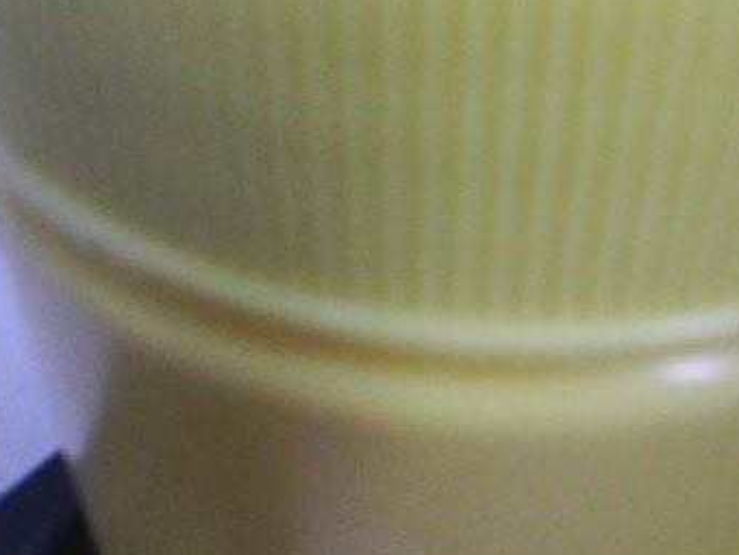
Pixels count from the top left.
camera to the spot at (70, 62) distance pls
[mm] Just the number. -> 84
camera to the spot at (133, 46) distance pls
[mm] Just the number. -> 70
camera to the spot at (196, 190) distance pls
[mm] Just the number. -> 71
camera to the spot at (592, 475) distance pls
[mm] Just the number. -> 74
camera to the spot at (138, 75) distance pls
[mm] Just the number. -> 70
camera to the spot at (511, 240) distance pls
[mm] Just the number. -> 71
